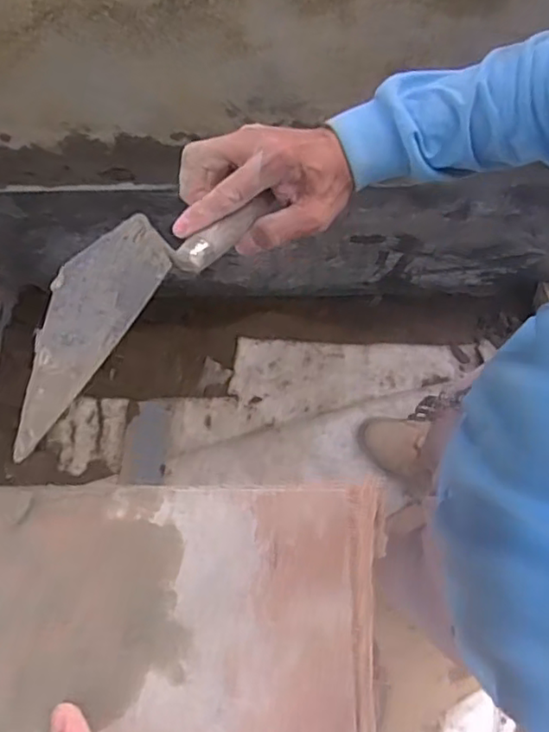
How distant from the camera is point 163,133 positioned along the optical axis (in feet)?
3.130

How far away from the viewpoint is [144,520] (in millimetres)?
333

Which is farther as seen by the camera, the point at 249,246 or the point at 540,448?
the point at 249,246

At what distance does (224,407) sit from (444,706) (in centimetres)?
80.7

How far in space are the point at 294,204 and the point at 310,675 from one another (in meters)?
0.286

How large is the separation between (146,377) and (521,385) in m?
1.205

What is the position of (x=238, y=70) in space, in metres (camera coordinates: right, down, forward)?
(-0.047, -0.390, 0.788)

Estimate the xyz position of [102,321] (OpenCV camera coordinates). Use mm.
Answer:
(-89, -25, 340)

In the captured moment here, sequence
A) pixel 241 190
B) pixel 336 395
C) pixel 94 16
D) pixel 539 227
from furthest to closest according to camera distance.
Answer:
pixel 336 395 > pixel 539 227 > pixel 94 16 > pixel 241 190

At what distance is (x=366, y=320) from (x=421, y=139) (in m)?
1.152

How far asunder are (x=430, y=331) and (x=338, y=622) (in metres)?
1.320

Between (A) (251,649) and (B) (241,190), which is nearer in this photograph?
(A) (251,649)

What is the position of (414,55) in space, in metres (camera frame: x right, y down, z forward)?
(0.181, -0.404, 0.749)

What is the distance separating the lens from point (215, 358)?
1520mm

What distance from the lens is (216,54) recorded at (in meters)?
0.759

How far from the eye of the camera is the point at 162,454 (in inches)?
59.37

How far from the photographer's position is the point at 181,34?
0.727m

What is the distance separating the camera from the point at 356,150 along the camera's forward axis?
0.437 m

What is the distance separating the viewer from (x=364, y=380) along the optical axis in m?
1.497

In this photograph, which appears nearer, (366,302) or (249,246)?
(249,246)

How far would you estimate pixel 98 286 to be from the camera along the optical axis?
1.168ft

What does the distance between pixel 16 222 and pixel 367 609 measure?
106.2cm

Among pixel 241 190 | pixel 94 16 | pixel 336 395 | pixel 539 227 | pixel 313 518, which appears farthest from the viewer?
pixel 336 395
